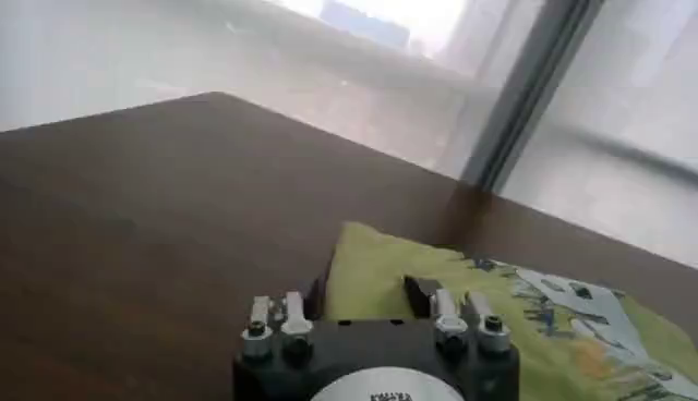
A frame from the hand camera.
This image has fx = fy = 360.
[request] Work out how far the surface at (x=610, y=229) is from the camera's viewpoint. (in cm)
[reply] ~67.7cm
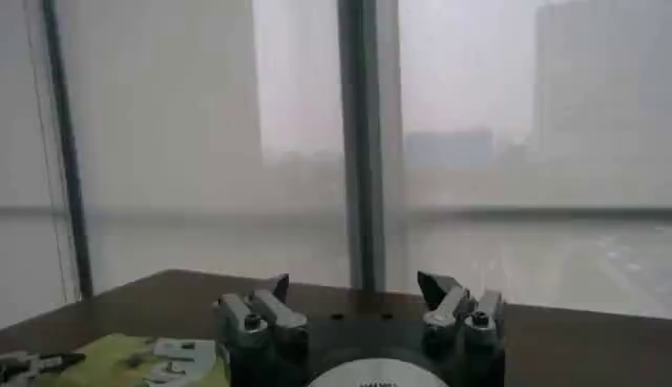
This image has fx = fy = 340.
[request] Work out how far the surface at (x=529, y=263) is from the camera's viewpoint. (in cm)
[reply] ~48.0cm
